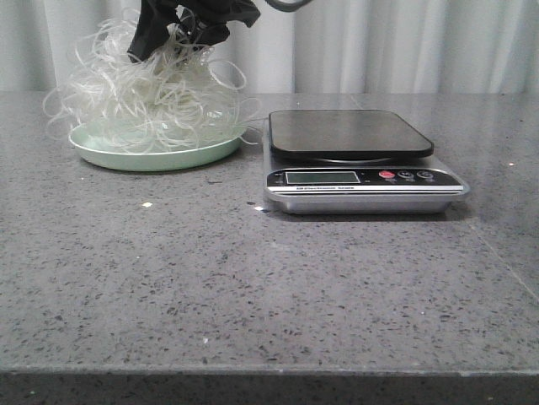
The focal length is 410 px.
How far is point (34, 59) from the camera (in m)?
0.801
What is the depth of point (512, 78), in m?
0.752
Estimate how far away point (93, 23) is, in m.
0.747
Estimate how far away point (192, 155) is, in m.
0.378
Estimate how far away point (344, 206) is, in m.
0.294
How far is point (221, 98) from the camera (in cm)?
38.9
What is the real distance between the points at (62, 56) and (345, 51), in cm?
50.6
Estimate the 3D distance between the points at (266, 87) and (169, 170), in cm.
44.2
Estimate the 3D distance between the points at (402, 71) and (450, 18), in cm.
12.4
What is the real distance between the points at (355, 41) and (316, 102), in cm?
15.2
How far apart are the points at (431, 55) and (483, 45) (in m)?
0.137
